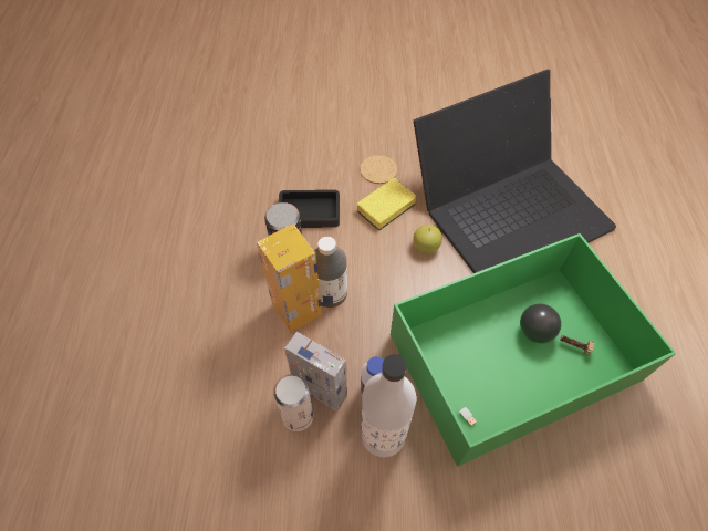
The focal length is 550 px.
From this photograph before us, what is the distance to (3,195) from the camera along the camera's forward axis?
121.3 centimetres

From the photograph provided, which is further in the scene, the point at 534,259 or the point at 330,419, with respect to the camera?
the point at 534,259

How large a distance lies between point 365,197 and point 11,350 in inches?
29.28

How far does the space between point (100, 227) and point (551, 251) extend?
0.923 meters

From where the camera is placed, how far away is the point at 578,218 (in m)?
1.163

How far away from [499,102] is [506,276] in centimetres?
37.5

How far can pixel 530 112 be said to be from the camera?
1.174 meters

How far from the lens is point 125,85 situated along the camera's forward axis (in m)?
1.413

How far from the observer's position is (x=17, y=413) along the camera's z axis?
0.946 meters

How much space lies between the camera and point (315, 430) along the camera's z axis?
93.0 cm

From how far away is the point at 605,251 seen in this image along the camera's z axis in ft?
3.712

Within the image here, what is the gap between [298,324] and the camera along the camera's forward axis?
3.359ft

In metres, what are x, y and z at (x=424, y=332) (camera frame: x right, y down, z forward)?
(0.132, 0.126, 1.028)

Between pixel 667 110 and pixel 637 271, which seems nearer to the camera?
pixel 637 271

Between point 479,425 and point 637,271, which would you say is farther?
point 637,271

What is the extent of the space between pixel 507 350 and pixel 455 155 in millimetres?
414

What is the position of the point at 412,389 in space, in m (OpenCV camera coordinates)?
(0.081, 0.173, 0.760)
